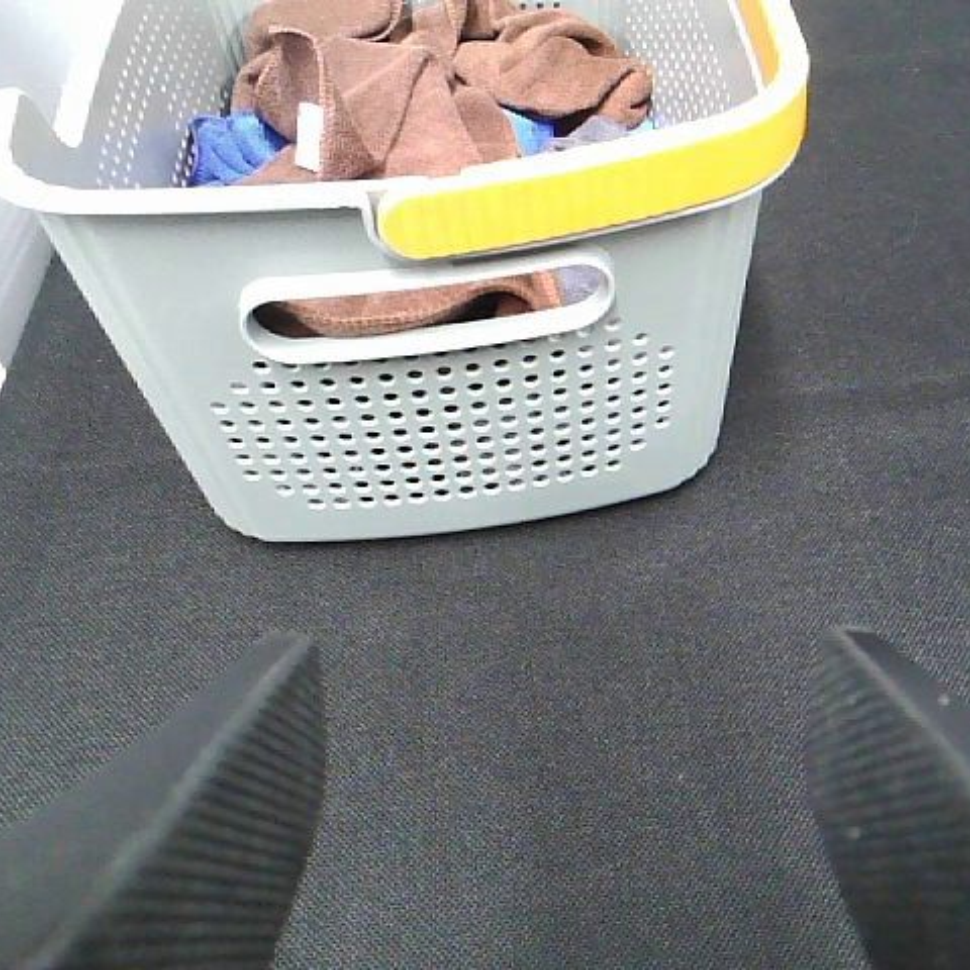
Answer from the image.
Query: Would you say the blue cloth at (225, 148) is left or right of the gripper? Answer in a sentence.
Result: In this image, the blue cloth at (225, 148) sits on the gripper's left.
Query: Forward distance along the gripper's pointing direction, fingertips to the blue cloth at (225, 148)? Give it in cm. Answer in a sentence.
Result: The blue cloth at (225, 148) lies ahead of the gripper tips, along the gripper axis, by 41.4 centimeters.
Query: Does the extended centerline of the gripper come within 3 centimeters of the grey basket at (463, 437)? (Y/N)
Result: N.
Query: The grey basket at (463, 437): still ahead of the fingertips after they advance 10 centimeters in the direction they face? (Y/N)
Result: Y.
